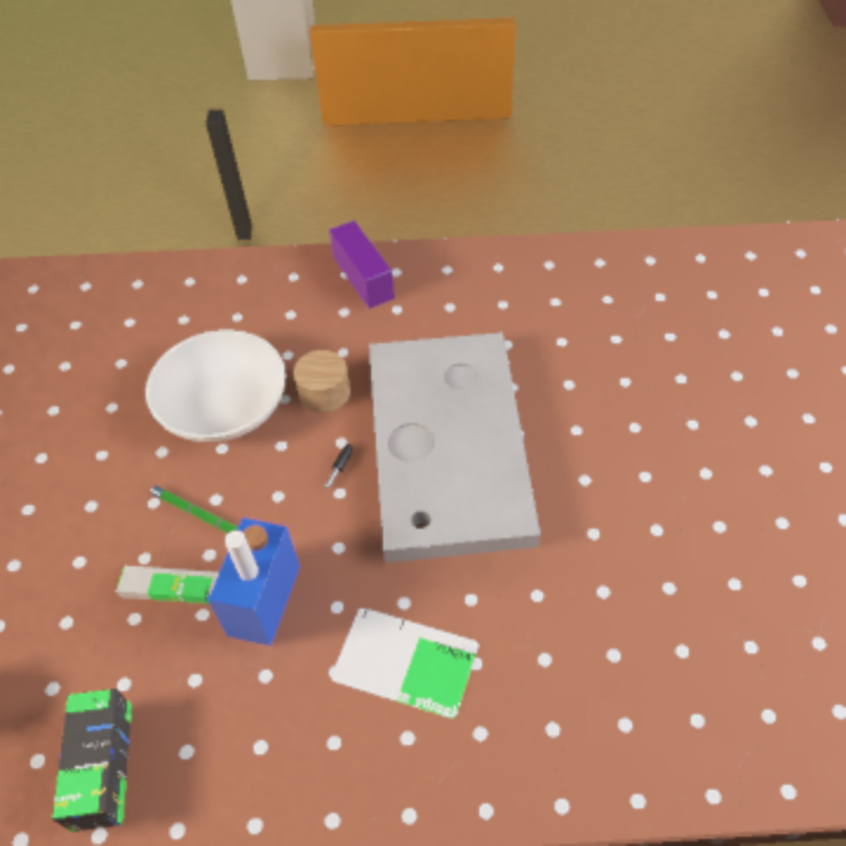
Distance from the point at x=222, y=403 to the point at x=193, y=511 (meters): 0.102 m
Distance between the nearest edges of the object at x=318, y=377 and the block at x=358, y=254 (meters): 0.076 m
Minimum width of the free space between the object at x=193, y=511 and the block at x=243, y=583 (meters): 0.013 m
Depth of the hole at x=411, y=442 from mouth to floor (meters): 0.004 m
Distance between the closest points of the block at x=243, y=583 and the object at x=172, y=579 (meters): 0.016 m
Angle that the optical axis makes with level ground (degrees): 54 deg
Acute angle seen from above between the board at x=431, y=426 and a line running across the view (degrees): 85 deg
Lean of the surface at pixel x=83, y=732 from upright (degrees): 90 deg
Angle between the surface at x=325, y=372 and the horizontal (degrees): 1 deg
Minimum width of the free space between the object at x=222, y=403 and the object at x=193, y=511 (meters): 0.040 m
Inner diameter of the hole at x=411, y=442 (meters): 0.036 m
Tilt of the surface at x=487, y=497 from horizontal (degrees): 0 deg
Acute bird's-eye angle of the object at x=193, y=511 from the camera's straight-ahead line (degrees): 57 deg
